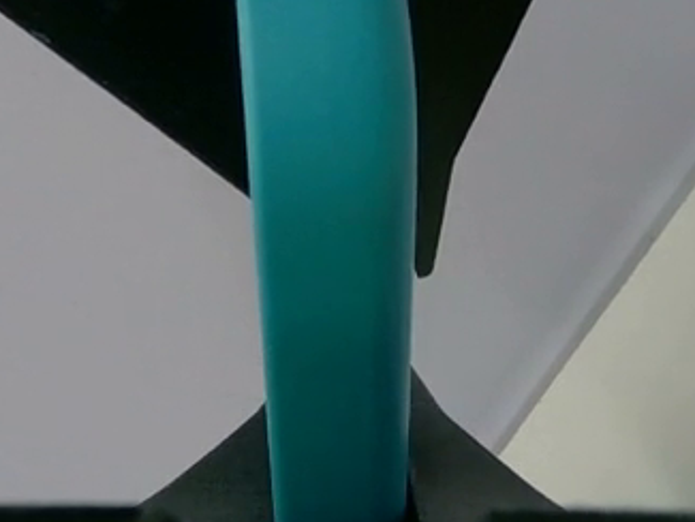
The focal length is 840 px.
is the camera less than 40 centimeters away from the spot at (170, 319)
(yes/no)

No.

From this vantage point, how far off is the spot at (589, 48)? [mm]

It's 510 millimeters away.

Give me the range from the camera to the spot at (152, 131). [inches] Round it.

Somewhere near 20 inches.

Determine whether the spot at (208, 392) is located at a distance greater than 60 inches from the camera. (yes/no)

No.

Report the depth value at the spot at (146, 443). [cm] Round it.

The camera is 61 centimeters from the spot at (146, 443).

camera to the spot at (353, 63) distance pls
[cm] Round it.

Estimated at 6 centimeters.

